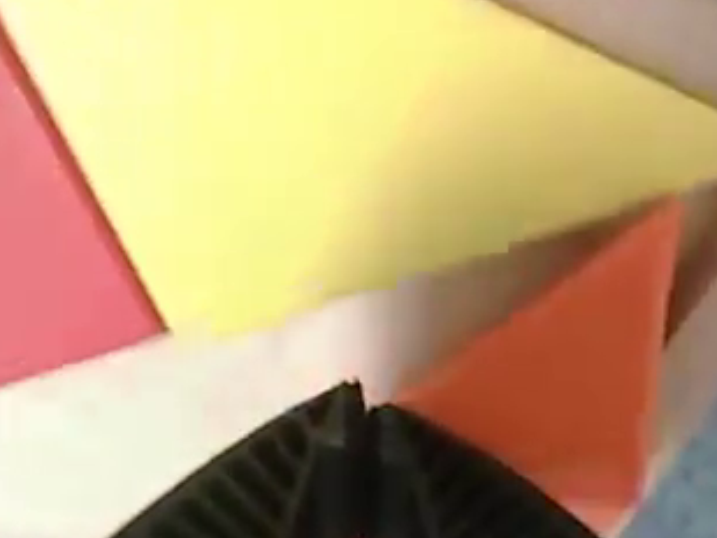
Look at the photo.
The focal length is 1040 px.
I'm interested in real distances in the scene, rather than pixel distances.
Distance (the spot at pixel (126, 142), the spot at pixel (91, 323)): 1 inch
3D dist the spot at pixel (263, 504) to the spot at pixel (189, 244): 1 inch
the spot at pixel (126, 142) depth: 4 inches
